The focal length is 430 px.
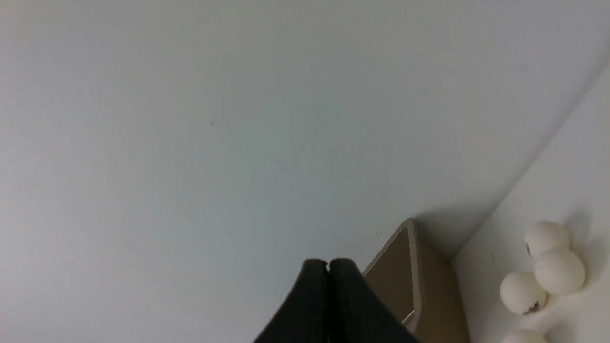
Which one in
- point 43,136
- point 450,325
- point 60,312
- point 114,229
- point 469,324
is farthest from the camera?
point 60,312

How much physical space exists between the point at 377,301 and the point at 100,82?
567 millimetres

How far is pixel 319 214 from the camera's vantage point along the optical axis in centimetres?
63.0

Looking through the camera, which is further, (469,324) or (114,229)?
(114,229)

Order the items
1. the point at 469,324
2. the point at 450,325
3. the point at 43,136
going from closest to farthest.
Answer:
the point at 450,325 < the point at 469,324 < the point at 43,136

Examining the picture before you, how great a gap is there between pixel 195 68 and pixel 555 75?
1.403 ft

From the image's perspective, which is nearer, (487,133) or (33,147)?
(487,133)

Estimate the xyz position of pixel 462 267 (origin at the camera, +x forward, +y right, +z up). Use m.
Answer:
(0.619, 0.212, -0.125)

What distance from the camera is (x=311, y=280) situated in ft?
0.332

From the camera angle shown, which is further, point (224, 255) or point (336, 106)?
point (224, 255)

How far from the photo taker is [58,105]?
1.888ft

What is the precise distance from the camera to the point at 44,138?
0.601 metres

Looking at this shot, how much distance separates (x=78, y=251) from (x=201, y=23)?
16.39 inches

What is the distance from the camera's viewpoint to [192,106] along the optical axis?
55.9cm

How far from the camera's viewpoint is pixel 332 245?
650 mm

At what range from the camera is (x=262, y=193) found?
61.0cm

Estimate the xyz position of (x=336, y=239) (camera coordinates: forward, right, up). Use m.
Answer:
(0.644, 0.032, -0.090)

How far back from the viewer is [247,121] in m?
0.559

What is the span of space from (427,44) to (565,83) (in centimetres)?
16.4

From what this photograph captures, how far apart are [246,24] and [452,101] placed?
265mm

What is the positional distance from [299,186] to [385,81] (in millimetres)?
188

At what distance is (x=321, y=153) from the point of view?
59.4 cm

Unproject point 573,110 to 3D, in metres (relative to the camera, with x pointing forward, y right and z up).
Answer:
(0.514, 0.305, 0.082)
